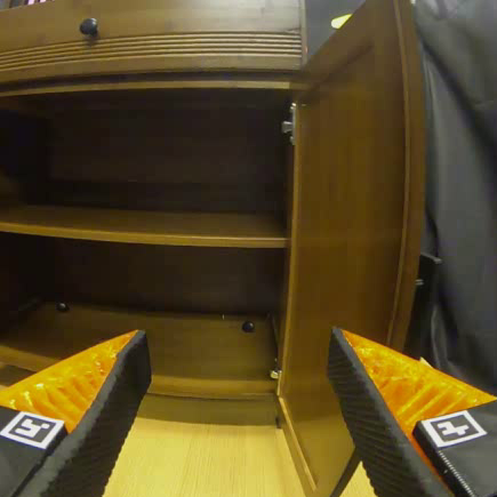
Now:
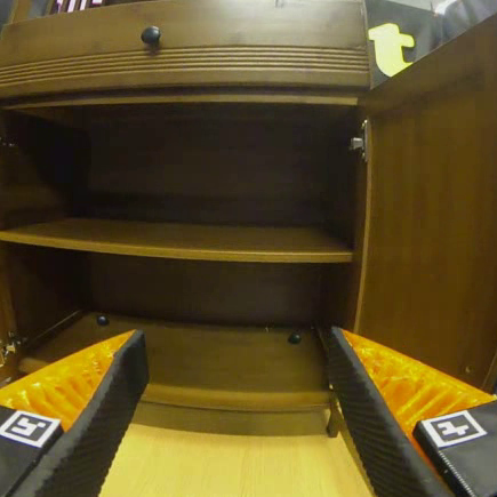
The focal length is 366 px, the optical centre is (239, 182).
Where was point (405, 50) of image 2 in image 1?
hidden
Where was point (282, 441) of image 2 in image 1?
[230, 427]
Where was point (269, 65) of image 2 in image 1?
[200, 52]
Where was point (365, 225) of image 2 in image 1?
[293, 209]
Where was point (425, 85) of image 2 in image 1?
[334, 63]
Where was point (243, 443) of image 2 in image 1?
[192, 428]
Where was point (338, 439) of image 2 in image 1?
[285, 429]
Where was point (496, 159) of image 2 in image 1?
[384, 133]
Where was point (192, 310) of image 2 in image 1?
[149, 296]
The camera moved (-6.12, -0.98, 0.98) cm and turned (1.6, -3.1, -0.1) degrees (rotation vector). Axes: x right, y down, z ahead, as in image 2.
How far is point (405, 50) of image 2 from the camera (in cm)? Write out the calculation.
Same point in image 1: hidden, so can't triangulate
Depth ≈ 128.6 cm
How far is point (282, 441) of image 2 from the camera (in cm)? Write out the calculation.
Same point in image 1: (230, 427)
Lens distortion: too large to triangulate
Depth ≈ 46.1 cm
